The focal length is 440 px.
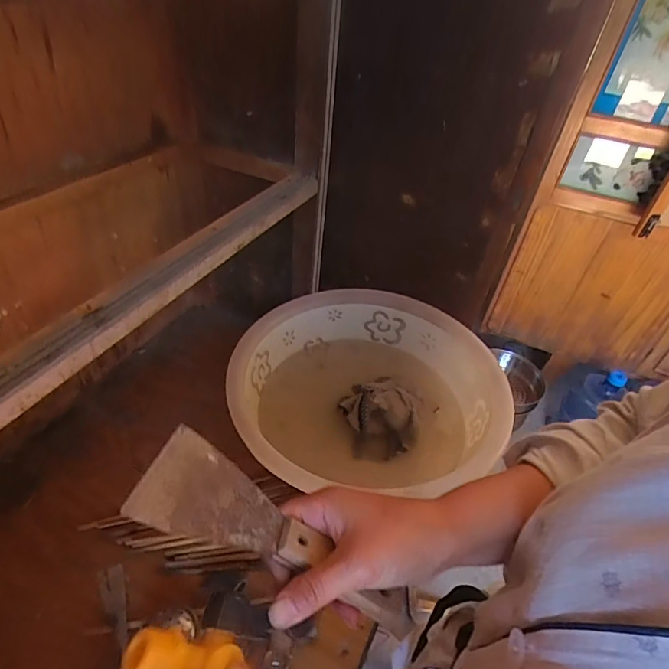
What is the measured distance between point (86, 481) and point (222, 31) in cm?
60.5

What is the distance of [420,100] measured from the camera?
66.2cm

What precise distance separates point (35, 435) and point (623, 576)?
2.302ft

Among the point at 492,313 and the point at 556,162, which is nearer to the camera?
the point at 556,162

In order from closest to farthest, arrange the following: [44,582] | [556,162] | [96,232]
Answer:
[44,582] < [96,232] < [556,162]

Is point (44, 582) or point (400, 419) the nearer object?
point (44, 582)

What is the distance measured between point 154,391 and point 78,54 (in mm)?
472

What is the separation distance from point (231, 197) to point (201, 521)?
23.13 inches

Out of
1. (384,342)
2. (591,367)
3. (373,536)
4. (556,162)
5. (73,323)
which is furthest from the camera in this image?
(591,367)

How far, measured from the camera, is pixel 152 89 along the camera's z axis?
2.044ft

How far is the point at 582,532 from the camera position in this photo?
0.659 feet

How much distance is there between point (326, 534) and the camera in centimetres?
28.5

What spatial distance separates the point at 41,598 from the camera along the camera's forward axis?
48.7cm

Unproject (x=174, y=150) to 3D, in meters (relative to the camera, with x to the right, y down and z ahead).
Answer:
(-0.242, -0.278, 0.667)

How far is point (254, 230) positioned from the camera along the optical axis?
1.647ft

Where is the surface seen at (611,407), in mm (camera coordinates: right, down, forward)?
(227, 60, 363)

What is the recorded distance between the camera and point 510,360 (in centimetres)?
193.3

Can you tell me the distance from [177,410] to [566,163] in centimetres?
135.1

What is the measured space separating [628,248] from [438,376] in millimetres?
1122

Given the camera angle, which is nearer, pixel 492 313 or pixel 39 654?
pixel 39 654

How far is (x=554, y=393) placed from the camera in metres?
1.99

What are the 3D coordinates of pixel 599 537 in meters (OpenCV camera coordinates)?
(0.116, 0.089, 0.193)

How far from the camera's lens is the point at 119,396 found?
69.5cm
